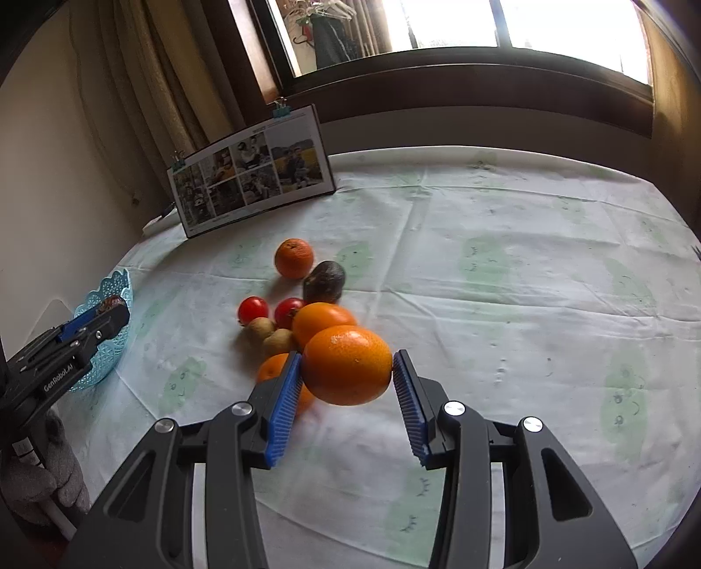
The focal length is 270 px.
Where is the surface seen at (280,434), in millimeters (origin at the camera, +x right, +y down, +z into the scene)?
(-21, 46, 73)

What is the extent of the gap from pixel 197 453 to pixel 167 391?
0.608 ft

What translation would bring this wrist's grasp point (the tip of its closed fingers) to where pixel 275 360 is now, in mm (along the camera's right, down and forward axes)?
(-45, 7, 25)

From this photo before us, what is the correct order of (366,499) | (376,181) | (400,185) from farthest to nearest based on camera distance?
(376,181) > (400,185) > (366,499)

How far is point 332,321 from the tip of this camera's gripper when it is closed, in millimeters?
42

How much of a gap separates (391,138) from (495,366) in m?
0.66

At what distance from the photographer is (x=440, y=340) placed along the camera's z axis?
6.66 inches

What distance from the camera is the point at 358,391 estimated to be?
10.5 cm

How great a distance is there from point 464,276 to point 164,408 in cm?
28.0

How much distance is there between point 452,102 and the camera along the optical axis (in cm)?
51.5

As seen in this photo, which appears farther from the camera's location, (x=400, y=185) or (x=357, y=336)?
(x=400, y=185)

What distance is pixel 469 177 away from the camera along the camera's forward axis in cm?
32.0

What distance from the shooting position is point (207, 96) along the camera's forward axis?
60.8cm

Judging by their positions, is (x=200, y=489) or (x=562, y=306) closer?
(x=200, y=489)

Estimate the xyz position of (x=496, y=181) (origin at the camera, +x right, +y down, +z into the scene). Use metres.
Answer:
(0.197, -0.142, 0.299)

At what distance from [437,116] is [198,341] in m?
0.69

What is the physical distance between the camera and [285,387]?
0.293 ft

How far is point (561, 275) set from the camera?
172 mm

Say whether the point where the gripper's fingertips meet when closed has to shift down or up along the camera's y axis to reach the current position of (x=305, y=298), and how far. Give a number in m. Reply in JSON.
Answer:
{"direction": "up", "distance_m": 0.029}

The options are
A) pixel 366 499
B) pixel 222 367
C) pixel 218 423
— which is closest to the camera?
pixel 218 423

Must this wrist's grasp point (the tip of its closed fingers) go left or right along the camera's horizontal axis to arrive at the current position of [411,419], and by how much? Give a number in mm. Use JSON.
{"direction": "right", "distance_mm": 20}

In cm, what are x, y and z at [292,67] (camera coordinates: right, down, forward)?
(-19.2, -75.9, 67.9)

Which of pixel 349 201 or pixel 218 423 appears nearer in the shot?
pixel 218 423

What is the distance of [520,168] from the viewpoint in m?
0.31

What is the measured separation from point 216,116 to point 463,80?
73.7 cm

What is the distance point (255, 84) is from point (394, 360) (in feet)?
2.99

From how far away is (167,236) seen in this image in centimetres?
50.3
